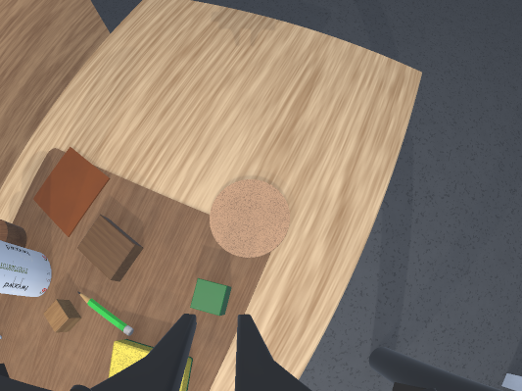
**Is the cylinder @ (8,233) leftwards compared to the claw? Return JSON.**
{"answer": true}

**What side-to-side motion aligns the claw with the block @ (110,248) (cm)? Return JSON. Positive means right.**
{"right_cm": -15.1}

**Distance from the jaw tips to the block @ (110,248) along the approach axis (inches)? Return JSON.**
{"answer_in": 9.9}

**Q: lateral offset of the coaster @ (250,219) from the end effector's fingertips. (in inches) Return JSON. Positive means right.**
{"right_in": 0.7}

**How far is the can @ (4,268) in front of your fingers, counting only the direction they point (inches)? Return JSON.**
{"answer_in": 7.2}

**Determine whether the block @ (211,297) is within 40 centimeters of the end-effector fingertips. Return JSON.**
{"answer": true}

